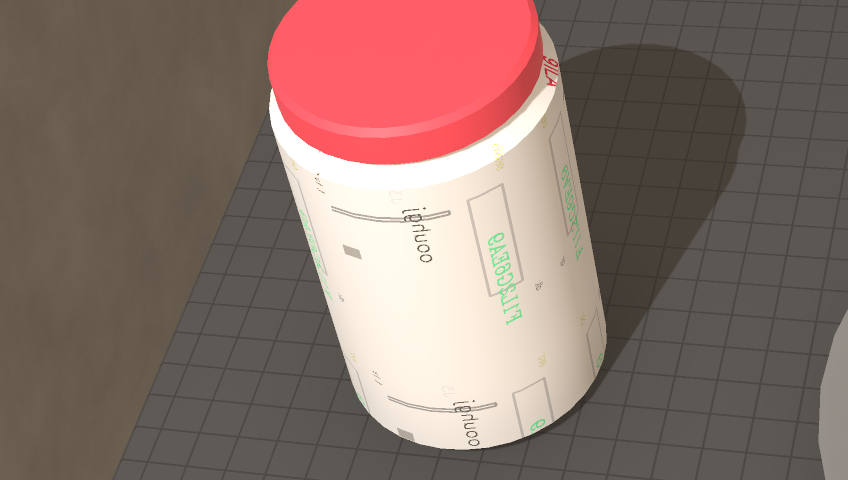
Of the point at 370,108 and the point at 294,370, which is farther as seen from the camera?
the point at 294,370

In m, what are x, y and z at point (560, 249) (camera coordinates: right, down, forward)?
(0.043, 0.003, 0.708)

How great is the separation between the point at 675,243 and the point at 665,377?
0.201ft

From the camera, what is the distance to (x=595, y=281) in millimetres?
748

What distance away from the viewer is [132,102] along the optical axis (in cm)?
100.1

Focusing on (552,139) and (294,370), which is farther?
(294,370)

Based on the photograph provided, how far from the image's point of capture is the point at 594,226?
0.817 m

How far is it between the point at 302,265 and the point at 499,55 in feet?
0.625

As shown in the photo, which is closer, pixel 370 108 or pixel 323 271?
pixel 370 108

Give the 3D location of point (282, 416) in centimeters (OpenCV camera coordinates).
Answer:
(-4.9, 6.1, 78.2)

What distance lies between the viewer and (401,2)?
687 millimetres

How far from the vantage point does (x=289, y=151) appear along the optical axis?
26.73 inches

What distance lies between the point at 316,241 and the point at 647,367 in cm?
13.3

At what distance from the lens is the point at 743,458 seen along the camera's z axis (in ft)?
2.412

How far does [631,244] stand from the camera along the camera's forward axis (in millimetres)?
808

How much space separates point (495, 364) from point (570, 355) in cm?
3.2

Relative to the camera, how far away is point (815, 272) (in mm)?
784
